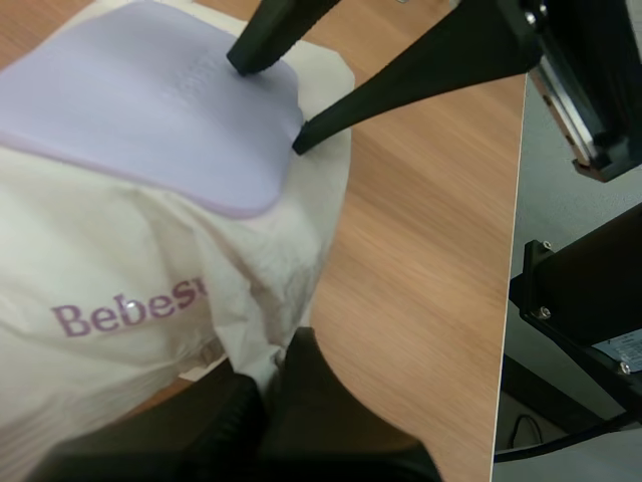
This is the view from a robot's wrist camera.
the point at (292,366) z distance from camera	0.096 meters
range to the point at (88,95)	0.108 meters
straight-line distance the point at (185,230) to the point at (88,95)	0.048 meters
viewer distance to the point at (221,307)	0.100 meters
